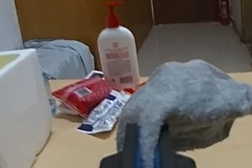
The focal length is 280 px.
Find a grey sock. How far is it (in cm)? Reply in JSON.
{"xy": [191, 101], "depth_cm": 13.3}
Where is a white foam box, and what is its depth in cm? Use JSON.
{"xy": [0, 115], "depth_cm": 34.1}
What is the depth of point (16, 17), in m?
1.93
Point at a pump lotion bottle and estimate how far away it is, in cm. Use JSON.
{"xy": [117, 52], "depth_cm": 60.2}
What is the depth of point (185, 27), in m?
4.12
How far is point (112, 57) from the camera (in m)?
0.61
